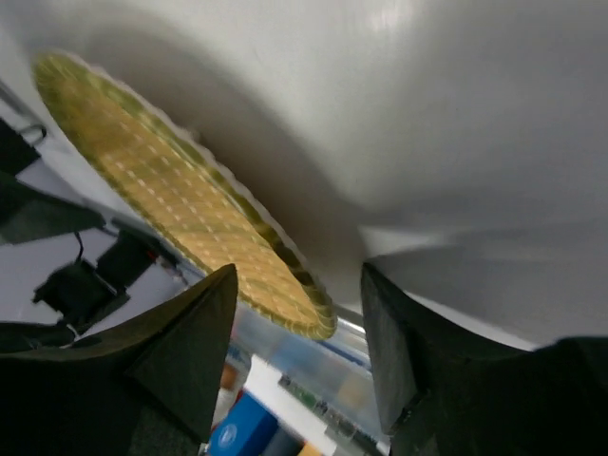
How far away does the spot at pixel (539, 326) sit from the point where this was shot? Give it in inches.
4.1
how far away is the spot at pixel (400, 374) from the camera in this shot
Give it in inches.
3.1
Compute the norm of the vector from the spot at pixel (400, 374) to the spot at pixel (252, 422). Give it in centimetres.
290.7
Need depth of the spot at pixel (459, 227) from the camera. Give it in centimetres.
9.4
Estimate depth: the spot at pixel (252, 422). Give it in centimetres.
261.6
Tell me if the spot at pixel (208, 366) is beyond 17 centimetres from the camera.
nope
